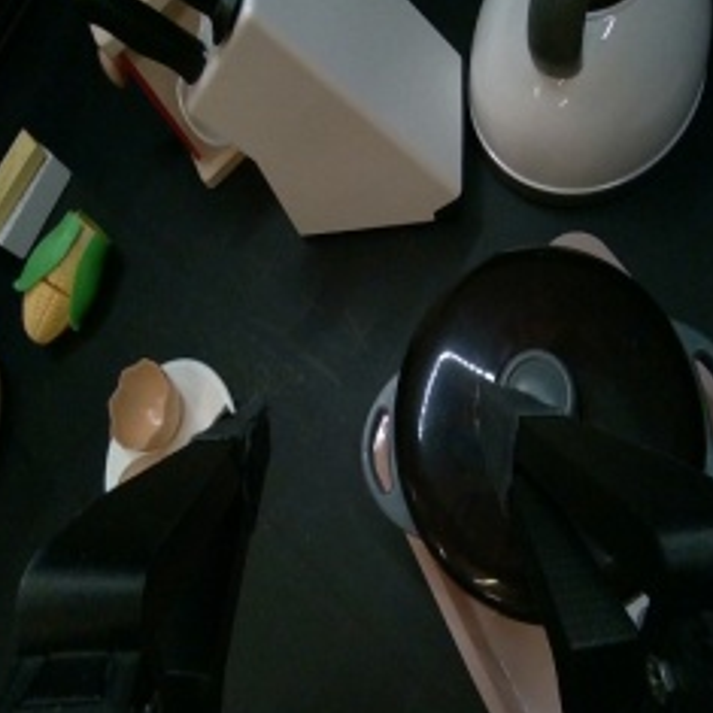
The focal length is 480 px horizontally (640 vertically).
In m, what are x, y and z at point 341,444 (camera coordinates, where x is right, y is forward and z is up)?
(-0.009, 0.288, -0.040)

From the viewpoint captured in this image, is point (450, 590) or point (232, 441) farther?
point (450, 590)

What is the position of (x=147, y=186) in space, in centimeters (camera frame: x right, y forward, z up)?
(-17.9, 40.3, 10.9)

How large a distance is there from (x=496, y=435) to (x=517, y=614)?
0.08 metres

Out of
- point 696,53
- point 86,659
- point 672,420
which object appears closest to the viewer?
point 86,659

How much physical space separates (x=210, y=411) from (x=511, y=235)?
21.0 centimetres

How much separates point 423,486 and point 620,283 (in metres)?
0.10

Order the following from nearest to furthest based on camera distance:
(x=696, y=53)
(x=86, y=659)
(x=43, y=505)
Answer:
1. (x=86, y=659)
2. (x=696, y=53)
3. (x=43, y=505)

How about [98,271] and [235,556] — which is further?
[98,271]

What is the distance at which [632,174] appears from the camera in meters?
0.26

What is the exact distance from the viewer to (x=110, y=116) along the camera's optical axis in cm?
44.5

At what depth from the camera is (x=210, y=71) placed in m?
0.22

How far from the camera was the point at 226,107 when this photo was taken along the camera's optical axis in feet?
0.77

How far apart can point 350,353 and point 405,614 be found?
0.388 ft

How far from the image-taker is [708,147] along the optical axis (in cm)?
25.9

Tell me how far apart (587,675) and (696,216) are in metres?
0.23

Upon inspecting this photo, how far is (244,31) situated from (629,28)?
180 mm

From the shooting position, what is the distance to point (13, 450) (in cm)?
37.9

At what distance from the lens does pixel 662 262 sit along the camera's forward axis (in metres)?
0.25

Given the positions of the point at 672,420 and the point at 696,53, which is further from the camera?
the point at 696,53

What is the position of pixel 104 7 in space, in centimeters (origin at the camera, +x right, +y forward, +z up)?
(-11.2, 20.8, 11.7)

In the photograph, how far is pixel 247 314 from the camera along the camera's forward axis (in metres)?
0.34

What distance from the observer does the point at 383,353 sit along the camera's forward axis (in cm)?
29.3
